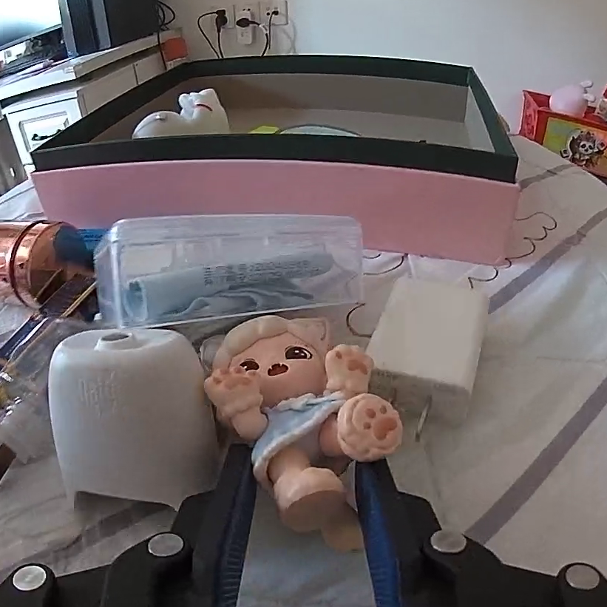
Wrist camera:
[request] Across, is the white charger at (427, 341) bigger than 7 cm?
[reply] No
[request] In this picture, how far from the camera is the little doll at (296, 398), in centimeters?
[reply] 11.7
[request] how far away is the white charger at (427, 341) from the camera in this shot
Use centimeters.
[reply] 15.2
